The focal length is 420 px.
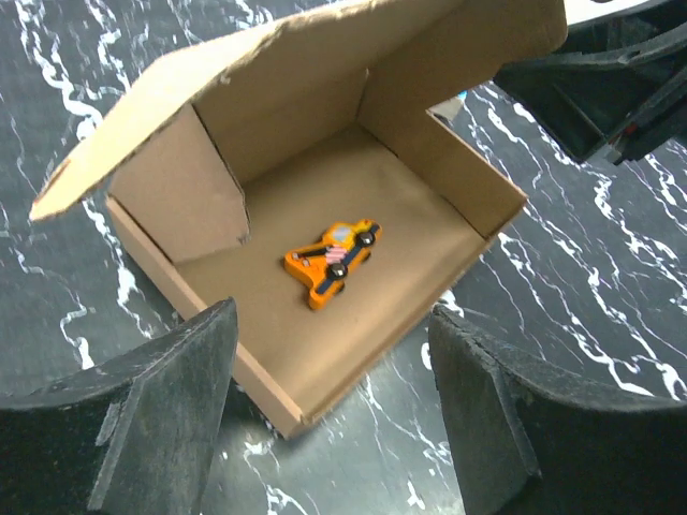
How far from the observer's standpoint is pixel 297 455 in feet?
0.879

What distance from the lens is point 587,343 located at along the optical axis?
0.360 metres

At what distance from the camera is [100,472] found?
65mm

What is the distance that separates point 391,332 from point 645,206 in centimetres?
36.3

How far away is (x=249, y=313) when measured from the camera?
0.306 metres

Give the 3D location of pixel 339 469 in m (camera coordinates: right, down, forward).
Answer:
(0.003, 0.135, 0.269)

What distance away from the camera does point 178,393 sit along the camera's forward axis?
0.096m

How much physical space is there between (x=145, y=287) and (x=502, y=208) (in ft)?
0.965

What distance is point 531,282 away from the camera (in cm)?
38.1

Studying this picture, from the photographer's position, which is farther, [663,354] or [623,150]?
[663,354]

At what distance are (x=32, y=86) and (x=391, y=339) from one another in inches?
15.00

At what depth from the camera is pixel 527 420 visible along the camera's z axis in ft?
0.237

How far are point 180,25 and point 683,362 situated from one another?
600 mm

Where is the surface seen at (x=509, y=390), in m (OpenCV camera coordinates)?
(0.033, 0.025, 0.080)

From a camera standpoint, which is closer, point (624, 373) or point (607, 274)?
point (624, 373)

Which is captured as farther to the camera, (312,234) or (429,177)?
(429,177)

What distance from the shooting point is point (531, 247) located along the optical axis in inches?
15.85

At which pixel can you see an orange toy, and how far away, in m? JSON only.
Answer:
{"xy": [332, 261], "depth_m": 0.321}
